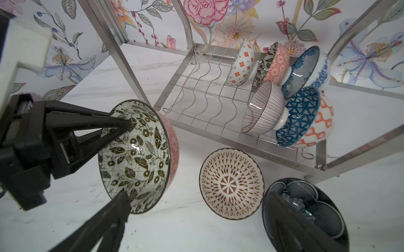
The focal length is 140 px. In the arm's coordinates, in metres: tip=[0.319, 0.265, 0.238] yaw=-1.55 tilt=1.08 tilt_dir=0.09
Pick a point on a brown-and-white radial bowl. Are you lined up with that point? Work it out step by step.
Brown-and-white radial bowl: at (231, 183)
Going straight down, the gripper lands at: (210, 215)
Offset right in the picture ~ 0.048 m
Offset up in the picture ~ 0.052 m
Picture right, in the arm's axes = (cos(yaw), sin(yaw)) = (cos(-1.55), sin(-1.55)) = (0.021, -1.000)
Picture up, in the arm's axes = (-sin(yaw), cos(yaw)) = (1.000, 0.021)
Move = offset right * picture right + offset up * picture up = 0.048 * (0.021, -1.000) + 0.052 * (1.000, 0.021) = (0.053, -0.047) m
New position = tip + move = (0.319, 0.265) + (0.053, -0.047) = (0.372, 0.218) m
Distance to move = sqrt(0.053**2 + (-0.047)**2) = 0.071 m
Lined up (within 0.02 m)? 0.071 >= 0.02, so no
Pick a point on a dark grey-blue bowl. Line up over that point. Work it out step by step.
Dark grey-blue bowl: at (310, 203)
Going straight down, the gripper lands at: (210, 215)
Offset right in the picture ~ 0.175 m
Offset up in the picture ~ 0.013 m
Picture right, in the arm's axes = (cos(yaw), sin(yaw)) = (cos(-1.55), sin(-1.55)) = (0.021, -1.000)
Picture up, in the arm's axes = (-sin(yaw), cos(yaw)) = (1.000, 0.021)
Move = offset right * picture right + offset up * picture up = 0.175 * (0.021, -1.000) + 0.013 * (1.000, 0.021) = (0.017, -0.175) m
New position = tip + move = (0.319, 0.265) + (0.017, -0.175) = (0.336, 0.090) m
Distance to move = sqrt(0.017**2 + (-0.175)**2) = 0.176 m
Already lined up (within 0.02 m)? 0.176 >= 0.02, so no
